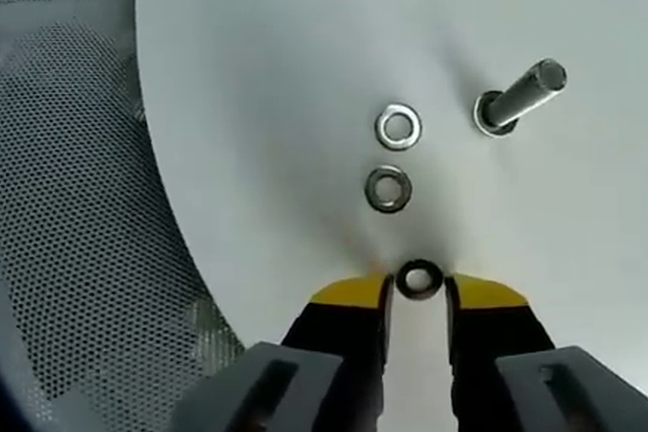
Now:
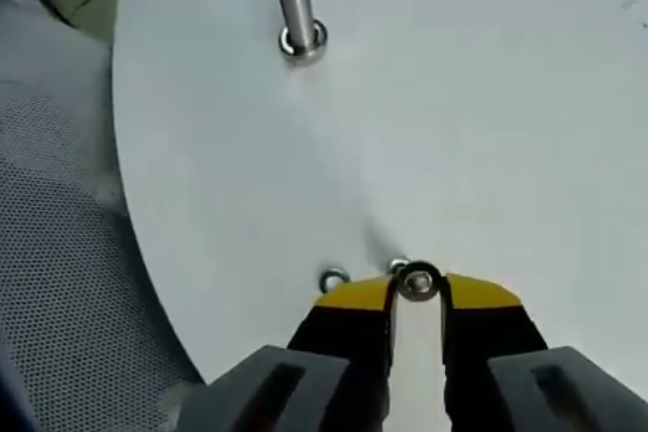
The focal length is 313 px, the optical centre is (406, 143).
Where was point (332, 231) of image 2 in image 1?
[399, 53]
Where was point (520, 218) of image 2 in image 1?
[633, 70]
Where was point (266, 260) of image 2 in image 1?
[303, 95]
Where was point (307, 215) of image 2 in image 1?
[366, 33]
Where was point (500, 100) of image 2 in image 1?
out of view
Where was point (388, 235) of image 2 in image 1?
[476, 62]
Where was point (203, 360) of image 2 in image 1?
[206, 248]
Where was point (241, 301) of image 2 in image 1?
[263, 157]
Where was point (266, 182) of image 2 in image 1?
[313, 0]
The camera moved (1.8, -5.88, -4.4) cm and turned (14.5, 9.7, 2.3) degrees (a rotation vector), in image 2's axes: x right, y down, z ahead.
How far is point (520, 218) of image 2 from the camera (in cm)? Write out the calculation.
Same point in image 1: (633, 70)
Lens distortion: too large to triangulate
Estimated depth ~ 20.3 cm
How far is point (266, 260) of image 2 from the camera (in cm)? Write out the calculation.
Same point in image 1: (303, 95)
Lens distortion: too large to triangulate
Estimated depth ~ 17.0 cm
